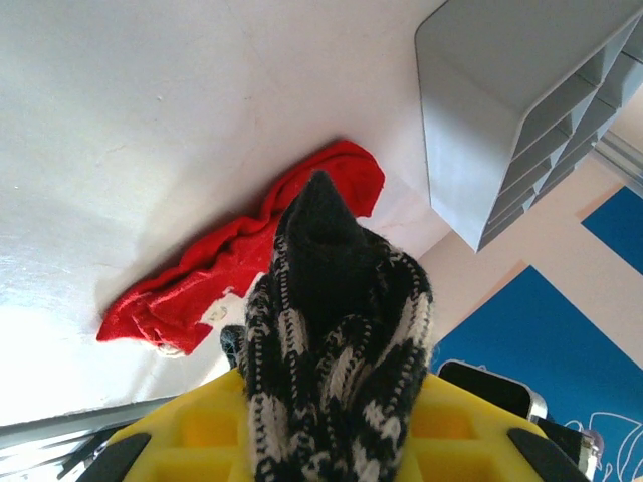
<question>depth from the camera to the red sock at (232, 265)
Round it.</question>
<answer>The camera is 24 centimetres from the red sock at (232, 265).</answer>
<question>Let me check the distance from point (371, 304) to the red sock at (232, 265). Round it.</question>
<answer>Around 17 centimetres.</answer>
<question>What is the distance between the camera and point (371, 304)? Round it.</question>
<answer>I'd say 8 centimetres.</answer>
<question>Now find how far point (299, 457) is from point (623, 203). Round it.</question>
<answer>They're about 81 centimetres apart.</answer>
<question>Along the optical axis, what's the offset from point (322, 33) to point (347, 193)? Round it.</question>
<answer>By about 10 centimetres.</answer>
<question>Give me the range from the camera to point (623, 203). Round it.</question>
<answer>That's 67 centimetres.</answer>
